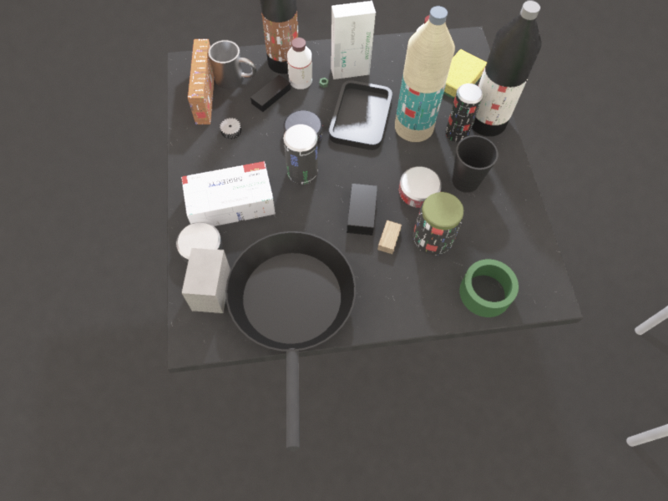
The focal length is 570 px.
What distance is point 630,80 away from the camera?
96.87 inches

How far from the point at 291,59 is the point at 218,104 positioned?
19.8 centimetres

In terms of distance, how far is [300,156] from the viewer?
3.663 feet

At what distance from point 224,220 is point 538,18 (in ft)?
6.989

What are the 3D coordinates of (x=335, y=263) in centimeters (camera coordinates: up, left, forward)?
(-2.5, -0.2, 110.1)

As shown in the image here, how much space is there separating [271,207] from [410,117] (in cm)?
34.8

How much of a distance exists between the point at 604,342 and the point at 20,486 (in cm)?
190.1

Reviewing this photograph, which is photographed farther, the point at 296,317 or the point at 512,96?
the point at 512,96

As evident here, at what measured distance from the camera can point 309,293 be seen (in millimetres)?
1091

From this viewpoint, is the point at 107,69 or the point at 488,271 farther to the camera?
the point at 107,69

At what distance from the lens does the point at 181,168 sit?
1.223m

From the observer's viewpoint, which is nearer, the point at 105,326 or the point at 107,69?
the point at 105,326

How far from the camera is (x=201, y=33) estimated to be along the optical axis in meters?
2.550

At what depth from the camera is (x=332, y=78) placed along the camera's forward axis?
4.412ft

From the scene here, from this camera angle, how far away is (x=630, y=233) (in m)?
2.117

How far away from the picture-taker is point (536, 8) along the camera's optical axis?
3.325ft

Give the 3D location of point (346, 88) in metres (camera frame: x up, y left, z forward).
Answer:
(0.377, -0.030, 1.322)
